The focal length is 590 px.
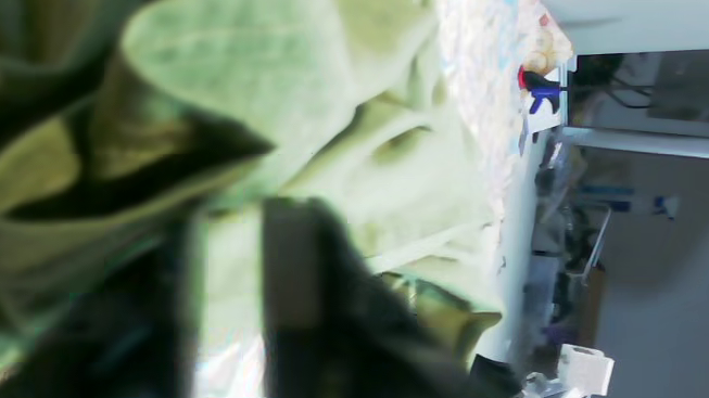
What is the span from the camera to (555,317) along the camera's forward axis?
1658 millimetres

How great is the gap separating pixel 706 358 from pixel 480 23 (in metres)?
1.888

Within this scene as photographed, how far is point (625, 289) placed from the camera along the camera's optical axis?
83.76 inches

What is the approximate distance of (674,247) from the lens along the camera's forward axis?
2117 mm

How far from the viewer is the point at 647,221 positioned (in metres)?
2.145

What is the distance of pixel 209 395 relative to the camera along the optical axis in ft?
0.740

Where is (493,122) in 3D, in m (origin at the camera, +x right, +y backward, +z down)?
(0.151, -0.716, -0.083)

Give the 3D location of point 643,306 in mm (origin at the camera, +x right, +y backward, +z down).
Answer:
(937, -2104, 366)

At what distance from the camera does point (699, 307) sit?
81.62 inches

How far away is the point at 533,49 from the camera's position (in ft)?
2.990

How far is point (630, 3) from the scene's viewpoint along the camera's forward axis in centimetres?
87.5

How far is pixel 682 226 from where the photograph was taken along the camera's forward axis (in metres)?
2.123

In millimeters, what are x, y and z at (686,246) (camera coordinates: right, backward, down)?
(1057, -2110, 168)
